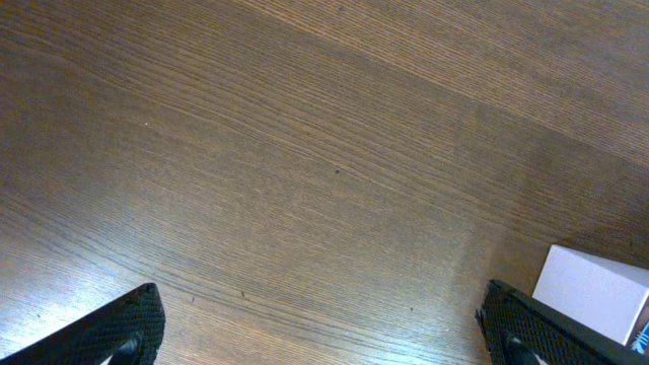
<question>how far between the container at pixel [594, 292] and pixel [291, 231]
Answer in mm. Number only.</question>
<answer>251</answer>
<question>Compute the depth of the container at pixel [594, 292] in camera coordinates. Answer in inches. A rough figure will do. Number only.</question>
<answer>10</answer>
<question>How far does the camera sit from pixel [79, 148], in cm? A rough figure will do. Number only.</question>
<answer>30</answer>
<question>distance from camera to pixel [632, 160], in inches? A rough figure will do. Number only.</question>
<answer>12</answer>
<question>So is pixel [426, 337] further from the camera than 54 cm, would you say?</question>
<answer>no</answer>
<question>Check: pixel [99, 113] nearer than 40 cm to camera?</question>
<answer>yes</answer>
